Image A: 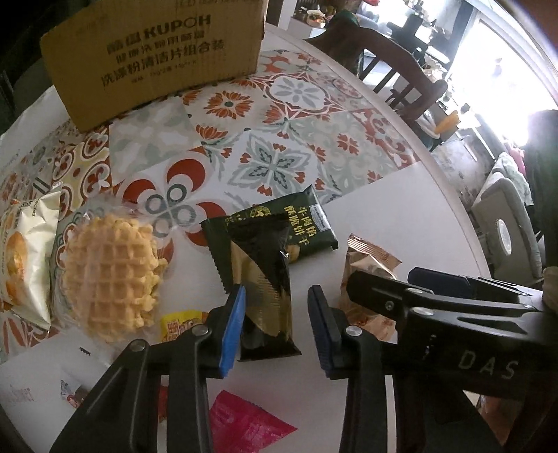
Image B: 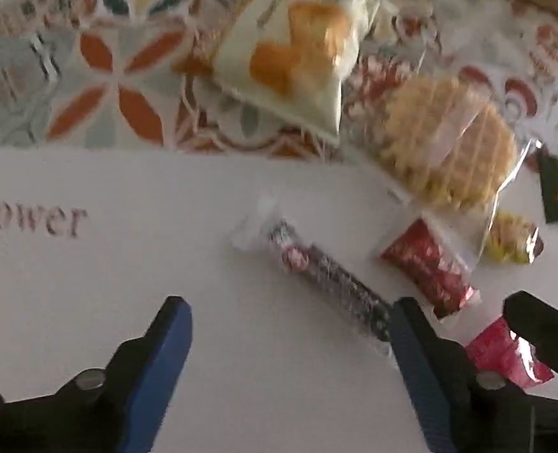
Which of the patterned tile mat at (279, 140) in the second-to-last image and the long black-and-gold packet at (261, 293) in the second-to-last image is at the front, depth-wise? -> The long black-and-gold packet
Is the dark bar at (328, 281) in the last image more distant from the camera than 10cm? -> Yep
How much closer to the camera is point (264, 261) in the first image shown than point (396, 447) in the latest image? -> 6.1cm
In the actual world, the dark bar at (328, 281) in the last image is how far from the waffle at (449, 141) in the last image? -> 10.5cm
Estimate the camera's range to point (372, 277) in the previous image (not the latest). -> 10.2cm
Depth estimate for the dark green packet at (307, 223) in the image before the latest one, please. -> 14.9cm
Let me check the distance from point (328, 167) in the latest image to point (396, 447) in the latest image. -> 16.7cm
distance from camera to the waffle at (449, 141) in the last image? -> 20.4cm
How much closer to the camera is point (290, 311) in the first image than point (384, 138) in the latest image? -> 8.9cm
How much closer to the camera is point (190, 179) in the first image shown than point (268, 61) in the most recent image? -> 3.5cm
